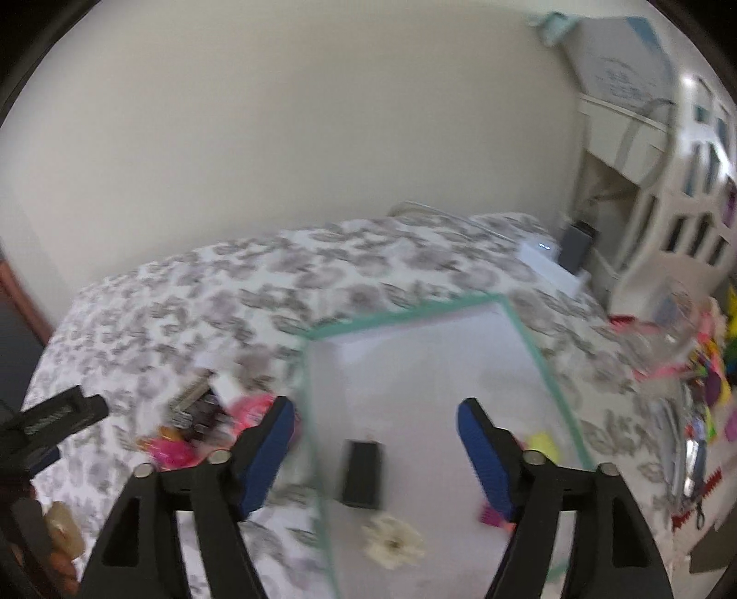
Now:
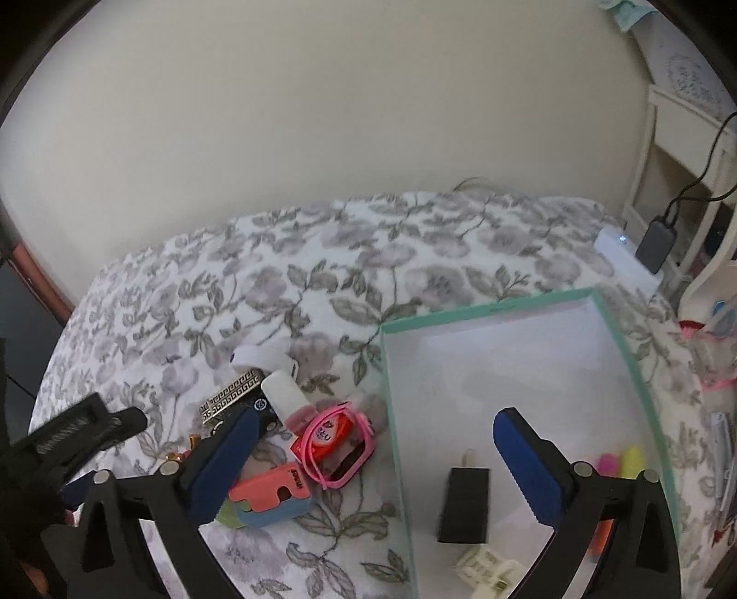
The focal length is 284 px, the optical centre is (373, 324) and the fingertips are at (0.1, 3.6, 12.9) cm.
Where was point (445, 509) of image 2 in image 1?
[347, 478]
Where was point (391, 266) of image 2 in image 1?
[321, 286]
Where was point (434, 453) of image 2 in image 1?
[344, 435]
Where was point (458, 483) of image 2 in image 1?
[352, 453]
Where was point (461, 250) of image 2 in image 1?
[382, 269]
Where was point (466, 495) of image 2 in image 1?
[361, 465]
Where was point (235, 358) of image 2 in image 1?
[194, 364]
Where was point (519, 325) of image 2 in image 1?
[426, 329]
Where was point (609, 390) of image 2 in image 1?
[515, 382]
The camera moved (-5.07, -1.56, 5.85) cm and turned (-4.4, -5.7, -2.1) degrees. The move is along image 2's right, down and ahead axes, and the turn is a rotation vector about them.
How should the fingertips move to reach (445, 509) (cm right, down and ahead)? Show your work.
Match in image 1: (347, 478)
Lens distortion: too large to triangulate
Estimated depth ≈ 14.0 cm
Right of the camera ≈ 4.3 cm
Down from the camera ≈ 11.1 cm
From the fingertips = (right, down, depth) - fingertips = (4.3, 11.1, 14.0) - (0.1, 3.6, 12.9) = (4.2, 7.5, 1.1) cm
Would closing now pinch that exact spot? no
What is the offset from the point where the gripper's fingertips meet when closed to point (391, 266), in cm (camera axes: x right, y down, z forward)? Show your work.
Match in image 1: (321, 286)
Lens distortion: small
Without the rotation = (321, 286) rotated by (4.4, 5.7, 2.1) degrees = (351, 263)
Parallax in x = 351 - 391 = -40 px
Pixels from centre = 351 - 373 = -22 px
Depth = (focal length * move right - pixels from centre * move ahead) / parallax = (284 * (-5.07) - (-22) * 5.85) / (-40) = (-1439.88 - (-128.7)) / (-40) = -1311.18 / (-40) = 32.8 cm
Right of the camera ≈ 2.1 cm
Down from the camera ≈ -6.9 cm
From the fingertips = (right, down, depth) - fingertips = (2.1, -6.9, 32.8) - (0.1, 3.6, 12.9) = (2.0, -10.5, 19.9) cm
Would closing now pinch that exact spot? no
